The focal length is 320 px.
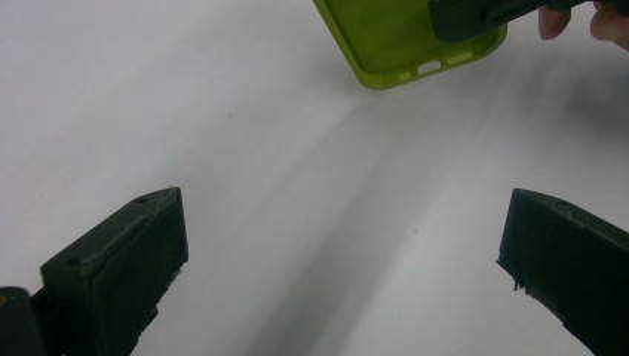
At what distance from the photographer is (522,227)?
8.1 centimetres

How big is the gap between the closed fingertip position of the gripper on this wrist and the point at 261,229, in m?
0.07

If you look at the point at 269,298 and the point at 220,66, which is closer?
the point at 269,298

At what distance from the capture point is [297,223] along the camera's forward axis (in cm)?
17.0

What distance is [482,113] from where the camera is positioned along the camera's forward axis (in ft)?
0.69

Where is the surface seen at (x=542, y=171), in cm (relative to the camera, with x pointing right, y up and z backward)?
(14.1, 0.4, -19.9)

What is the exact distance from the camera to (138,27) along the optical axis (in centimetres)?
21.1

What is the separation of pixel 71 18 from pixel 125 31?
36 mm

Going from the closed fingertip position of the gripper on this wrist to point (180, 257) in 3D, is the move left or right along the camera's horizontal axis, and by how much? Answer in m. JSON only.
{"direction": "left", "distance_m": 0.043}

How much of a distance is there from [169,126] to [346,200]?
4.32 inches

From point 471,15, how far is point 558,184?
0.13m

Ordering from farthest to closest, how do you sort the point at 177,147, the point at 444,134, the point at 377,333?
the point at 444,134 > the point at 177,147 > the point at 377,333

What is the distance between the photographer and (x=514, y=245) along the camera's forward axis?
0.08m

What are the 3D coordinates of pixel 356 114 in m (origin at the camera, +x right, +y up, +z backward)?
(0.026, 0.039, -0.200)

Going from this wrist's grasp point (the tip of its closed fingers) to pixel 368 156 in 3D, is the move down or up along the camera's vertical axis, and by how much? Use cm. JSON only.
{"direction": "up", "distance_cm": 2.0}

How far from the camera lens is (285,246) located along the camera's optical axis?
0.17m

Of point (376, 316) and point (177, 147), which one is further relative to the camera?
point (177, 147)

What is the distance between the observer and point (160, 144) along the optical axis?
0.18m

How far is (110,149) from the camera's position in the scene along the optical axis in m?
0.18

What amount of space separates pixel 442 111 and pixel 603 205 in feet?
0.36

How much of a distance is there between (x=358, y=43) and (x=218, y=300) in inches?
5.78

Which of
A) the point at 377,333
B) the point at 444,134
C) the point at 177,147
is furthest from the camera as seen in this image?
the point at 444,134

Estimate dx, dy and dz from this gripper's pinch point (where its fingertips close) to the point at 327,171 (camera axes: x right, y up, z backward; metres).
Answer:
(-0.002, 0.011, -0.070)

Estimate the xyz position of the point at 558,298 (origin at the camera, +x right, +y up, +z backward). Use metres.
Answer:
(0.055, -0.027, -0.072)

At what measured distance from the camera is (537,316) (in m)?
0.17

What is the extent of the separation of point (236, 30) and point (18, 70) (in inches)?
5.17
